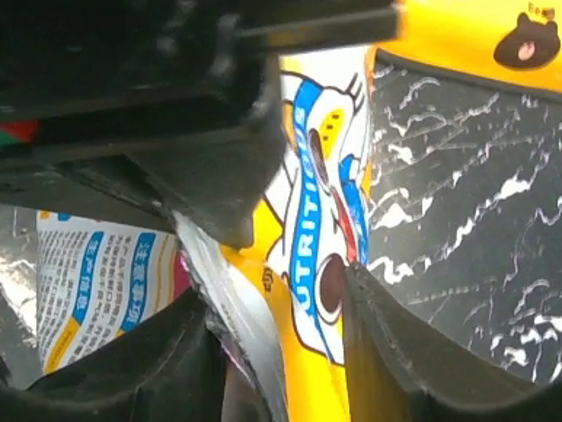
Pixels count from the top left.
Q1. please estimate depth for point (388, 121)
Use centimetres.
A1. Roughly 43.3 centimetres.

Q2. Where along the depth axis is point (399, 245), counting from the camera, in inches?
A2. Roughly 17.1 inches.

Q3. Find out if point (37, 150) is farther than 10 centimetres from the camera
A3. No.

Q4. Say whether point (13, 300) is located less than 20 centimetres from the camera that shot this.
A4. No.

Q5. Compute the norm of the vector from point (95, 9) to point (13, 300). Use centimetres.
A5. Roughly 35.4 centimetres.

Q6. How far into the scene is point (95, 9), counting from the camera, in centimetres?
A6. Roughly 5.6 centimetres.

